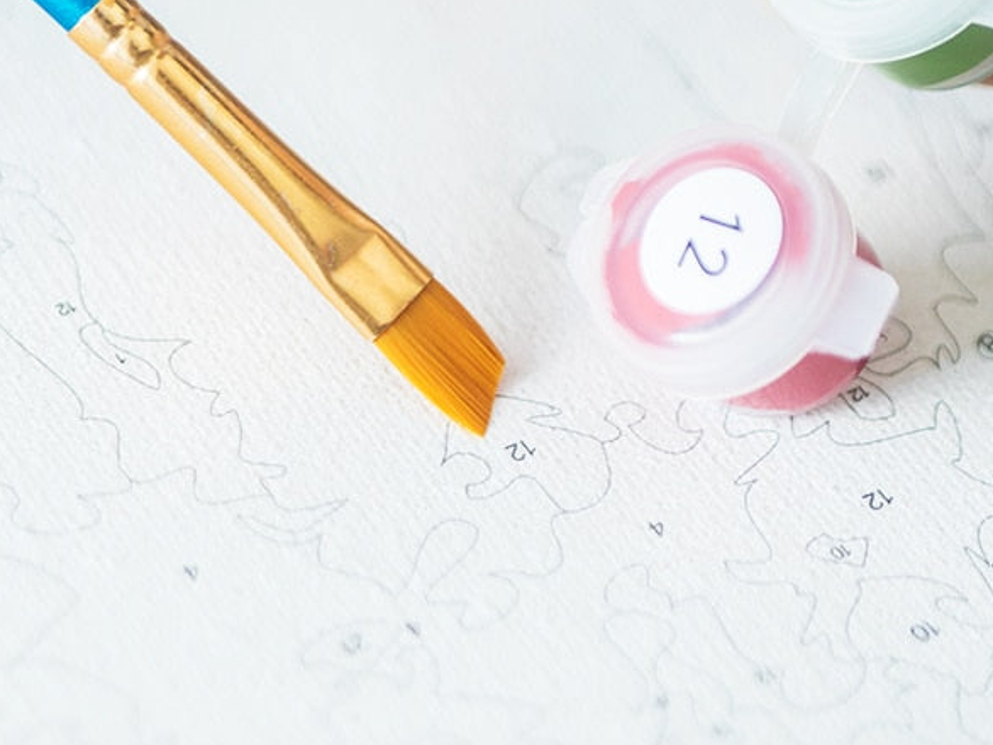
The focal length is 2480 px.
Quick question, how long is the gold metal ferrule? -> 3.7 cm
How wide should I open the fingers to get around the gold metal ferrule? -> 0.6 cm
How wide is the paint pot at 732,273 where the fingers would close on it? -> 2.6 cm
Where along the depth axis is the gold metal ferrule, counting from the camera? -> 21.4 cm
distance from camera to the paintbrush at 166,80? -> 21.2 cm
